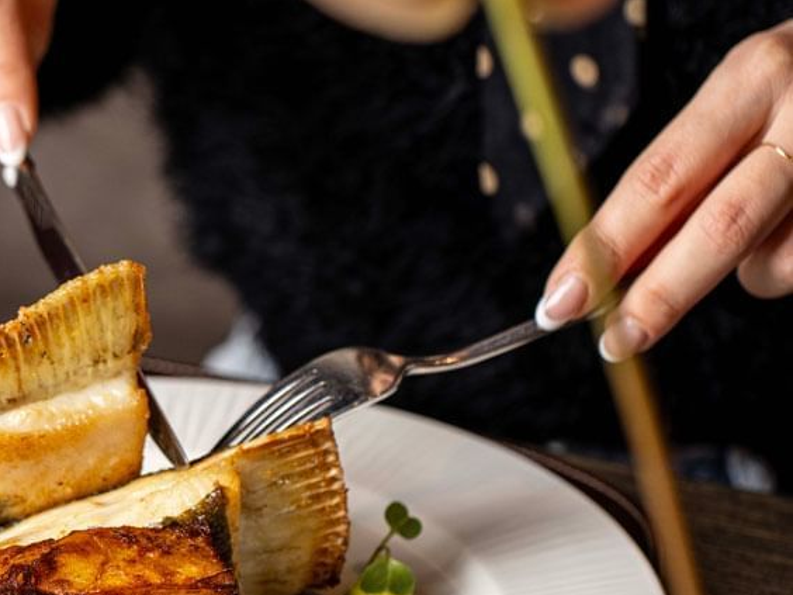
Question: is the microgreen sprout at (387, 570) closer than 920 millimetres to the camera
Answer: yes

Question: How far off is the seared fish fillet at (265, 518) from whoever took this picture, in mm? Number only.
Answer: 559

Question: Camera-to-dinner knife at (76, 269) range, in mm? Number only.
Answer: 605

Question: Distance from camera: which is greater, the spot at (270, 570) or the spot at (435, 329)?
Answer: spot at (435, 329)

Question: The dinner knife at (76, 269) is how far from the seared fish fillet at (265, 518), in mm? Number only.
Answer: 92

